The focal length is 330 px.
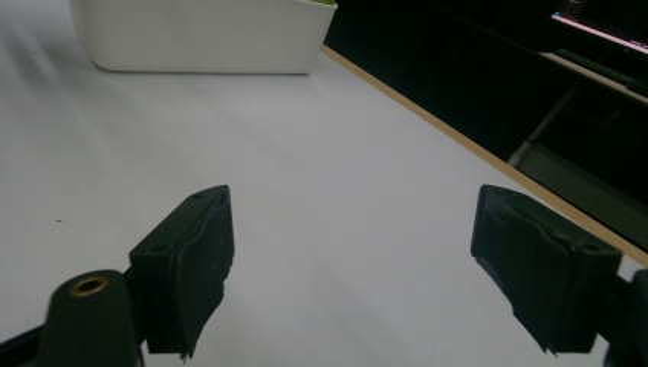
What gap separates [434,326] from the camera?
20.6 centimetres

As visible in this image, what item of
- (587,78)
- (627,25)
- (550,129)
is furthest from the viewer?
(550,129)

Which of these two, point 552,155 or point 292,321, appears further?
point 552,155

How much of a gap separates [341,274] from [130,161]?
0.164m

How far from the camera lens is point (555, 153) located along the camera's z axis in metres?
1.542

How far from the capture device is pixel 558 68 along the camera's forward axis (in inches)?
38.32

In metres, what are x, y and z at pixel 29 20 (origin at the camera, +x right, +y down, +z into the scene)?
(-0.296, -0.164, 0.334)

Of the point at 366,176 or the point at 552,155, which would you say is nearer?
the point at 366,176

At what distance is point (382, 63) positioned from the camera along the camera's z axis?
161.4 cm

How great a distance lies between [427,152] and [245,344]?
0.309 m

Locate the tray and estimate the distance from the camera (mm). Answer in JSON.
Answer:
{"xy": [204, 38], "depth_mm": 336}

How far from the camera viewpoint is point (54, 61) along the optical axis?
293mm

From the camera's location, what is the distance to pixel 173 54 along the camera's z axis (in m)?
0.329

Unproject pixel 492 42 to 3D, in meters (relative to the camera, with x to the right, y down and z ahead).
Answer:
(0.545, -0.454, 1.060)

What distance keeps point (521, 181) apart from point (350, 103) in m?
0.265

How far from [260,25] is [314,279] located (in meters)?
0.288

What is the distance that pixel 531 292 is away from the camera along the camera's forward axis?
0.243 ft

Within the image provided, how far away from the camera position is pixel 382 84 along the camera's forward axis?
2.005 feet
